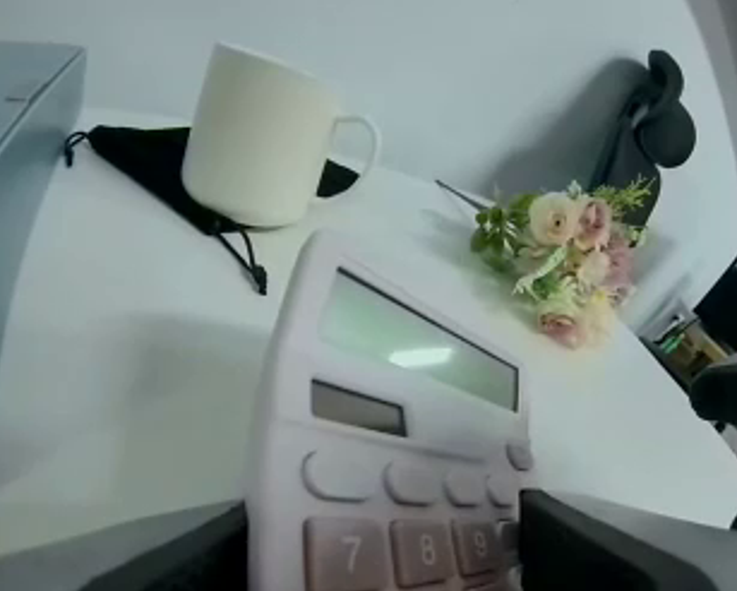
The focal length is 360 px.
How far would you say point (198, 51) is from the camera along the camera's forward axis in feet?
1.07

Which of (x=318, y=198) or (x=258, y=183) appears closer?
(x=258, y=183)

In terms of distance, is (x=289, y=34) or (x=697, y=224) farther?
(x=697, y=224)

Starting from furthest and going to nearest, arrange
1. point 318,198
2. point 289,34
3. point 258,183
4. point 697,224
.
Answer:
point 697,224
point 289,34
point 318,198
point 258,183

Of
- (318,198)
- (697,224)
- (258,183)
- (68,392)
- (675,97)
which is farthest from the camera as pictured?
(697,224)

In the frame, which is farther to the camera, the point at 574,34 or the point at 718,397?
the point at 574,34

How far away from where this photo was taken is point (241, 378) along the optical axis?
0.478ft

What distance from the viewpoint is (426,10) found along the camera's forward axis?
39.0 centimetres

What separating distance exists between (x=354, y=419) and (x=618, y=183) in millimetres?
665

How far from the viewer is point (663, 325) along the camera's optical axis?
71.41 inches

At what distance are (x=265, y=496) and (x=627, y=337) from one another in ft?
1.48

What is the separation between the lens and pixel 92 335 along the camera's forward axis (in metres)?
0.13

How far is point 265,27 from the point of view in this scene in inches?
13.41

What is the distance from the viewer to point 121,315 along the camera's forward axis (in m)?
0.14

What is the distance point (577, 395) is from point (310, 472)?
0.23 meters

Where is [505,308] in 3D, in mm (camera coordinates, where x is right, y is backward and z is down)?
(115, -292, 10)

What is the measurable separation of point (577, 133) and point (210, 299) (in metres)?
0.76

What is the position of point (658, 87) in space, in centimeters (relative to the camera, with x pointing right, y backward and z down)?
(52.0, -50.2, -39.1)

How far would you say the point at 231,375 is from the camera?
144 millimetres

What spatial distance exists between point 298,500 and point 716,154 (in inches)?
64.96

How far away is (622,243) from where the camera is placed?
0.28 metres

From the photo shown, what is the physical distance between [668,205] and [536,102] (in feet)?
2.92

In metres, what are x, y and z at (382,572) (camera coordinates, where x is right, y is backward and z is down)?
(0.003, -0.079, 0.072)
